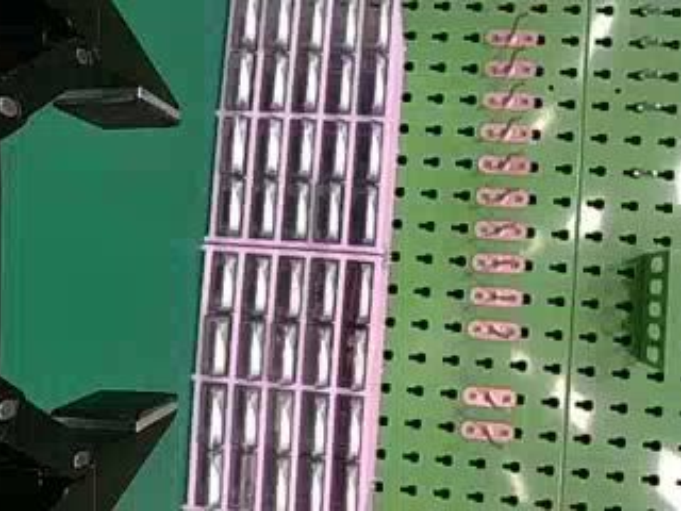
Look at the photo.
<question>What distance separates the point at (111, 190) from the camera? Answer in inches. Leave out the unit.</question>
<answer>17.7</answer>
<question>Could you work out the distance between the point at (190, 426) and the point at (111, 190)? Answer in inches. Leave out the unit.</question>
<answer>12.0</answer>
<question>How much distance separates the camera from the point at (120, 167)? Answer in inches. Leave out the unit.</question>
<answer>17.9</answer>
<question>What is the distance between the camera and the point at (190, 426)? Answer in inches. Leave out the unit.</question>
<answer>22.9</answer>
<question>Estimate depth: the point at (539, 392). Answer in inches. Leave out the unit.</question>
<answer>25.6</answer>
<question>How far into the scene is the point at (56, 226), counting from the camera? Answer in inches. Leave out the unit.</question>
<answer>15.6</answer>
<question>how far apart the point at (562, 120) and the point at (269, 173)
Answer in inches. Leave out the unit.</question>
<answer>17.5</answer>
